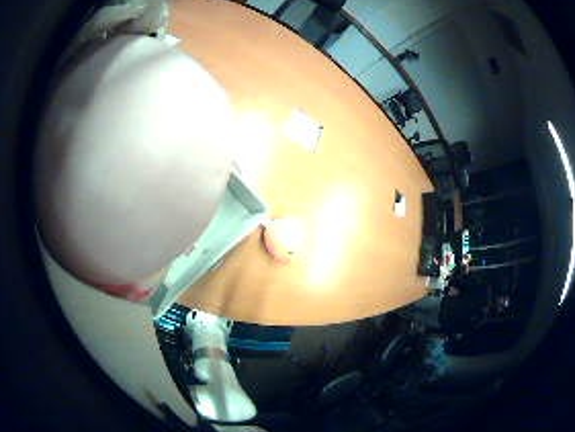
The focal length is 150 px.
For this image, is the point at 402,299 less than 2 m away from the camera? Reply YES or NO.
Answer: YES.
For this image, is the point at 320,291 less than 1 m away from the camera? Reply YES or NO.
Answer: YES.
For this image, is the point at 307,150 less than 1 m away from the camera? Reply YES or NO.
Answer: YES.
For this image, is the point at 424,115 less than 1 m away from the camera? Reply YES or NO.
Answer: NO.
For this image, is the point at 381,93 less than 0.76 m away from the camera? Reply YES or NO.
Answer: NO.
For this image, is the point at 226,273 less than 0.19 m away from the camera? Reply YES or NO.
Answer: NO.
